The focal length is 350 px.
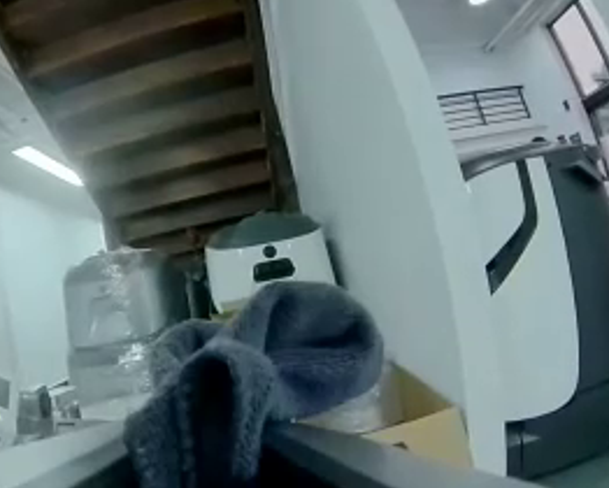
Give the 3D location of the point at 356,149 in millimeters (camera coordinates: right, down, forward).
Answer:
(172, -298, 1123)

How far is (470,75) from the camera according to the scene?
687.1cm

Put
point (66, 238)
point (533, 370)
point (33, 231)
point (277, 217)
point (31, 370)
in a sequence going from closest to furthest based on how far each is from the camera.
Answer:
1. point (533, 370)
2. point (277, 217)
3. point (31, 370)
4. point (33, 231)
5. point (66, 238)

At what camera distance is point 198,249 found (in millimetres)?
2486

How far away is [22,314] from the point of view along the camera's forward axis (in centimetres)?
249.0

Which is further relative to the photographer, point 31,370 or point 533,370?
point 31,370

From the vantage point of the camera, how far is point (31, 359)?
2497 mm

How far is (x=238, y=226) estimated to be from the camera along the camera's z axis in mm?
1443

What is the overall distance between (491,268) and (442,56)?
7311mm

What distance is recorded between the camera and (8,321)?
2291 mm

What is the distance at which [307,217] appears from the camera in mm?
1514

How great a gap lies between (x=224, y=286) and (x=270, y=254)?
9.39 inches

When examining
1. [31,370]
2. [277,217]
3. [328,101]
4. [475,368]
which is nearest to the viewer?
[475,368]

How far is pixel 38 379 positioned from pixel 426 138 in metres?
3.546

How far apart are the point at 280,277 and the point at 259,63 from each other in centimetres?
114.7

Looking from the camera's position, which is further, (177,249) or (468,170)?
(177,249)

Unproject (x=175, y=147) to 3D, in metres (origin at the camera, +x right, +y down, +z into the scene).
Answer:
(-0.786, -0.612, 2.041)

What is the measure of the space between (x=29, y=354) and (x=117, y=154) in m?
2.132

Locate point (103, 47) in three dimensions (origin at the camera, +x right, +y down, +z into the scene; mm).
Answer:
(-934, -980, 1389)

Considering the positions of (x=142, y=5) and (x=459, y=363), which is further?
(x=142, y=5)

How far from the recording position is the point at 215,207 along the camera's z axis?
97.29 inches

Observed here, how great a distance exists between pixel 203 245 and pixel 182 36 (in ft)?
4.705

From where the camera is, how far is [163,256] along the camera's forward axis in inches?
63.38
